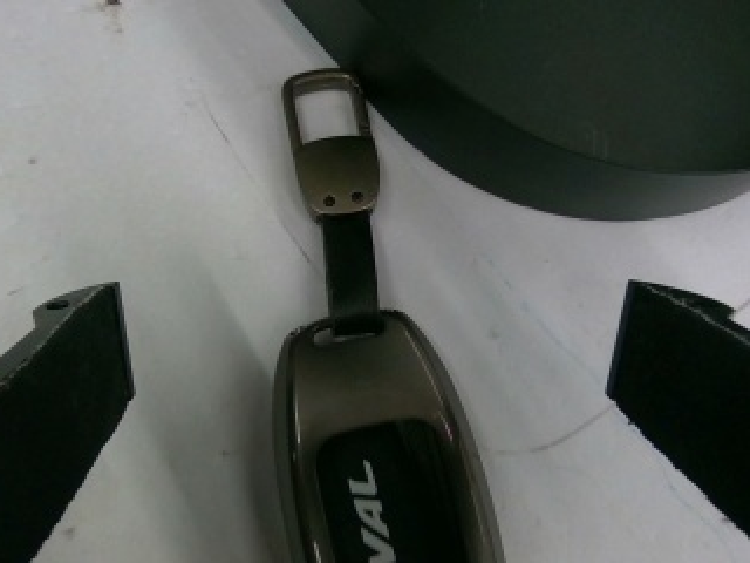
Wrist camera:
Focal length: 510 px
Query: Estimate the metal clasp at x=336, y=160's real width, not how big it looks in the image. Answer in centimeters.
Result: 1.9cm
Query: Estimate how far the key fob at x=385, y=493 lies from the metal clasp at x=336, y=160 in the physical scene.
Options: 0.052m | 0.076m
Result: 0.076m
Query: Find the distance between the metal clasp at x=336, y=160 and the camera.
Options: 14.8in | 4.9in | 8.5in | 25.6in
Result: 4.9in
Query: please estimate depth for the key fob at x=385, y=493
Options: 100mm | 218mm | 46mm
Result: 100mm
